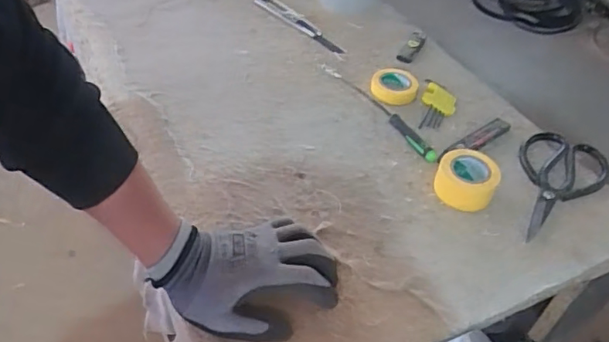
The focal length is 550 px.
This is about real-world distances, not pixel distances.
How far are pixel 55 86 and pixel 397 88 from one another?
483 mm

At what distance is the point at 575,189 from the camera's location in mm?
650

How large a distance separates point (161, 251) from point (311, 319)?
15.3cm

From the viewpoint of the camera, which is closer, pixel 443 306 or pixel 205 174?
pixel 443 306

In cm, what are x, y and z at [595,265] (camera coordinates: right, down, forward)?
(30.1, 9.7, 57.9)

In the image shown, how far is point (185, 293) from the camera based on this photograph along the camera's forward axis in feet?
1.611

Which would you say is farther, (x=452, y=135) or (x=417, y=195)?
(x=452, y=135)

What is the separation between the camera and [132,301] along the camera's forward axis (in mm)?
1543

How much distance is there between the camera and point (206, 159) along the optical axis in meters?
0.653

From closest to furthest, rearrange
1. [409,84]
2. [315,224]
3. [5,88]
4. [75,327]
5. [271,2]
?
1. [5,88]
2. [315,224]
3. [409,84]
4. [271,2]
5. [75,327]

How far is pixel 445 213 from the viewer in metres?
0.619

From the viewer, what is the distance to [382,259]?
22.24 inches

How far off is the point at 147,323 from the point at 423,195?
0.518 m

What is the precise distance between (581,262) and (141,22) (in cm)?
68.6

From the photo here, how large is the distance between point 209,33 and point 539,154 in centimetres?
50.9

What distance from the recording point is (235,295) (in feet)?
1.581

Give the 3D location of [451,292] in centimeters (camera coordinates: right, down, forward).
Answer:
(14.2, 11.8, 53.7)

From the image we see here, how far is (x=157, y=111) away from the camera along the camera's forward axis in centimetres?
70.9

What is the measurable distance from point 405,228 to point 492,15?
2.404 metres

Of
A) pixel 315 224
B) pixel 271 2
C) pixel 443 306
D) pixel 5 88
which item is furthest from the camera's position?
pixel 271 2

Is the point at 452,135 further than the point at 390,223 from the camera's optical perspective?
Yes

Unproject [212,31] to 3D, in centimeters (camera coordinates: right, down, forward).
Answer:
(-14.5, -22.0, 85.6)

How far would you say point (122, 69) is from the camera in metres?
0.762
